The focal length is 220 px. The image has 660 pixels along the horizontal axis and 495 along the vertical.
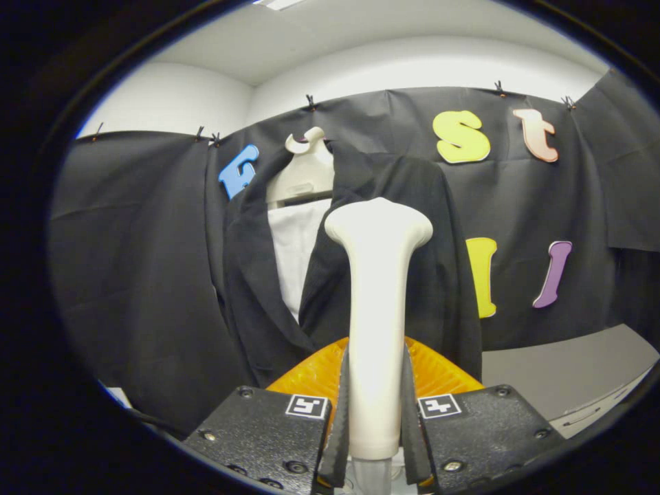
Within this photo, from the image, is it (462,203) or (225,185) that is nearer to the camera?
(462,203)

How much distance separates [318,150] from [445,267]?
0.930 feet

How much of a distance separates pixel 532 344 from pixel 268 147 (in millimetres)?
1475

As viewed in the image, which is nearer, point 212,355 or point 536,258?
point 536,258

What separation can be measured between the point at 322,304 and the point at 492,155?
0.746 metres

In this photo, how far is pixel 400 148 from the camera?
2.159ft

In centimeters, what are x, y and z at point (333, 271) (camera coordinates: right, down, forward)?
(0.3, 3.4, 26.9)

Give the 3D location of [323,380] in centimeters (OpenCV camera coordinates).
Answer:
(-0.7, 7.1, 8.6)

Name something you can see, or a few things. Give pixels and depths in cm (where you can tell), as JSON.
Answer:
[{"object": "black cloth wall", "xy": [537, 227], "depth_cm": 48.4}, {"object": "white ceiling", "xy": [344, 41]}, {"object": "grey floor", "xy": [564, 372]}, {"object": "white room wall", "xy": [166, 97]}]

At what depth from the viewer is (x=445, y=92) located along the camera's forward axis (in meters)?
0.562

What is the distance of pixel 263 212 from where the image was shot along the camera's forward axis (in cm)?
33.7

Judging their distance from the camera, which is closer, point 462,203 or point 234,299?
point 234,299

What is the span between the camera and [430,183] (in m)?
0.269

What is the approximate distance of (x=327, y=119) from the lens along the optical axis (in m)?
0.766

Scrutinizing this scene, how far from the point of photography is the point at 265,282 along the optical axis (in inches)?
12.31

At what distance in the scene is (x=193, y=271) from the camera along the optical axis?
0.835m

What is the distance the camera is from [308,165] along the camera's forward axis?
0.335 metres
